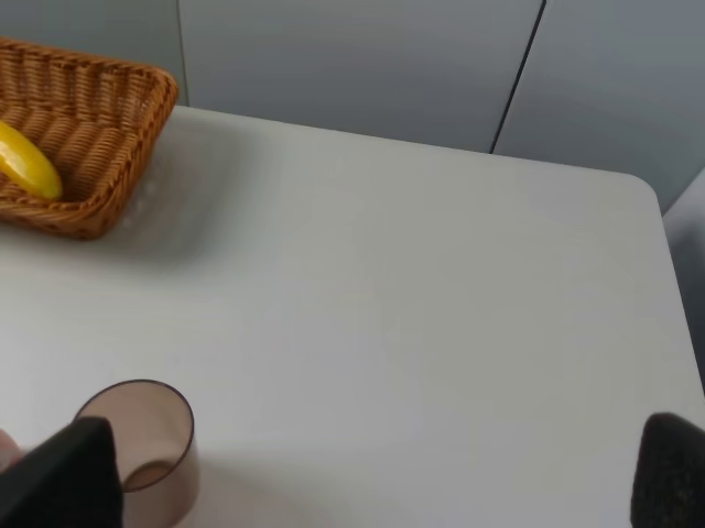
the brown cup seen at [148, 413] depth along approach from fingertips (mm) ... 262
